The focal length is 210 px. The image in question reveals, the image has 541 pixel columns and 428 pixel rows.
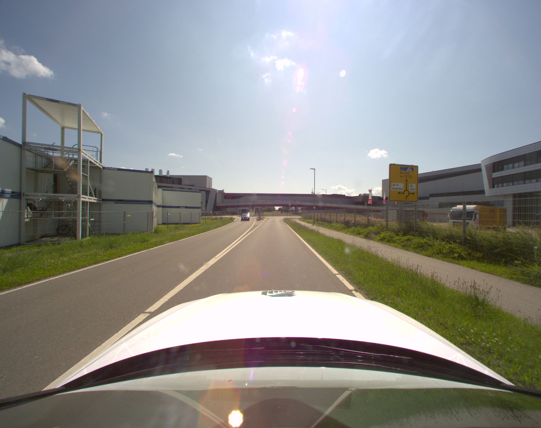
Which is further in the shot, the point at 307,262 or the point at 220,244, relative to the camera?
the point at 220,244

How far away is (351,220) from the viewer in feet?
61.1

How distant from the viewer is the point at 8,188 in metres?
10.9

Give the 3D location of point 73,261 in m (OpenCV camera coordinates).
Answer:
(-5.88, 1.40, 6.30)

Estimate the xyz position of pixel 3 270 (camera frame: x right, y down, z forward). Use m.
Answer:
(-6.81, 1.41, 5.43)

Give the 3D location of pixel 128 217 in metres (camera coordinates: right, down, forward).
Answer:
(-12.29, 0.33, 18.19)

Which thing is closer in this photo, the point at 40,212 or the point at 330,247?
the point at 330,247

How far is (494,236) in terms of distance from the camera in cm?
633

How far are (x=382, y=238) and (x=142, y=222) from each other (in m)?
19.1

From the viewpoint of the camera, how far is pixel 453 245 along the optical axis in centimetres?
720

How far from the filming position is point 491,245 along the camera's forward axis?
253 inches

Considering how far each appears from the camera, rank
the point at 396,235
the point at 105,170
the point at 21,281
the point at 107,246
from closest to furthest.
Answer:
the point at 21,281 → the point at 107,246 → the point at 396,235 → the point at 105,170

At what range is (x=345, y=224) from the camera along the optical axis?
19.0m

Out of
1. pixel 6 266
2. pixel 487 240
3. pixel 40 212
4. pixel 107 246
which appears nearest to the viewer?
pixel 6 266

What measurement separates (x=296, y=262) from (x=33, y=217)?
658 inches

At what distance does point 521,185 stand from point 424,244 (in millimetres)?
65109

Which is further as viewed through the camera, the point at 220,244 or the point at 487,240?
the point at 220,244

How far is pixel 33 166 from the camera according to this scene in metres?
12.9

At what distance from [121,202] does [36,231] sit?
17.9 feet

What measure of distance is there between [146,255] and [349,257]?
23.4ft

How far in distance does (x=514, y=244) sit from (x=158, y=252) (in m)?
11.8

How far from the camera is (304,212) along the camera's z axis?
152ft

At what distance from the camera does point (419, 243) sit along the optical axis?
334 inches
